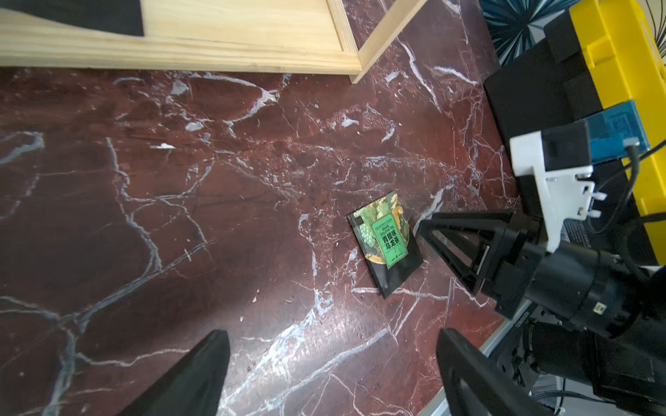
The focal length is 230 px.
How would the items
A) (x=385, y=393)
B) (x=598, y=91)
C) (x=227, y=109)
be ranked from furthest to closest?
(x=598, y=91) > (x=385, y=393) > (x=227, y=109)

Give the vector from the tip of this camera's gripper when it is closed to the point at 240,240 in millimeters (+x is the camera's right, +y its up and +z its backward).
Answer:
(-76, 25, -97)

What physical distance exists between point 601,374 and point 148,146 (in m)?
0.504

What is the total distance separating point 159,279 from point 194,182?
0.070m

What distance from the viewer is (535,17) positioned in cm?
49.1

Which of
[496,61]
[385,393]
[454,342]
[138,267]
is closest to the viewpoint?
[454,342]

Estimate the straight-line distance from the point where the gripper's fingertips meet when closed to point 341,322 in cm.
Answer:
13.7

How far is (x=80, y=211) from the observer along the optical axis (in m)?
0.149

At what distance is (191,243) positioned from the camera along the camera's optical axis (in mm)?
175

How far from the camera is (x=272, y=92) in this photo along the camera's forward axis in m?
0.231

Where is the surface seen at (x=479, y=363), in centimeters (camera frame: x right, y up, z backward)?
(4.6, -4.6, -7.2)

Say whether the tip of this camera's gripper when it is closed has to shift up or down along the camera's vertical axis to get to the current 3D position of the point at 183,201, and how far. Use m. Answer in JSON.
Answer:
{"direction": "up", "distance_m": 0.054}

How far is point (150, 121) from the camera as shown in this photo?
177 mm

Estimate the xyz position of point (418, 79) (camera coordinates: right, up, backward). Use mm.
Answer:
(131, 181, -353)

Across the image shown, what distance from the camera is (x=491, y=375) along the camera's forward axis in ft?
0.221

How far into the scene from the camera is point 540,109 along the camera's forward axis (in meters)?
0.383

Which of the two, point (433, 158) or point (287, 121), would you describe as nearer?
point (287, 121)

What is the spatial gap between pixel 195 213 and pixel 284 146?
9.6 centimetres

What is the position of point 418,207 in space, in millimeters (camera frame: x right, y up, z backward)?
(111, 0, -301)

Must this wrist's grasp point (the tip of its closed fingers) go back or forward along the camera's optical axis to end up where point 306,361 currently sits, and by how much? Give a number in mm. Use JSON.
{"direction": "forward", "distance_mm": 104}

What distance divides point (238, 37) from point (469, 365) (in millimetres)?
257

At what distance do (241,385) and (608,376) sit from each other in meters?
0.388

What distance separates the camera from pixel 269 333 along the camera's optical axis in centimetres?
18.9

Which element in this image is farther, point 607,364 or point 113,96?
point 607,364

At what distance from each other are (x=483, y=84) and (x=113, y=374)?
2.030 feet

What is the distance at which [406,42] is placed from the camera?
356 millimetres

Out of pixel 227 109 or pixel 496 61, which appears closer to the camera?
pixel 227 109
